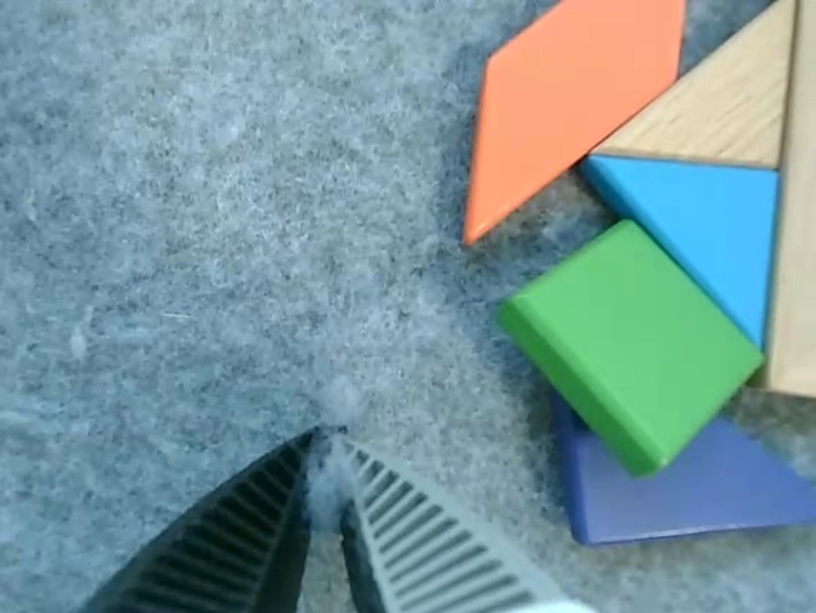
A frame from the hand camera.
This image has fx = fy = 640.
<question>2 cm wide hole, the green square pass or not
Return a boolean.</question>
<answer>False</answer>
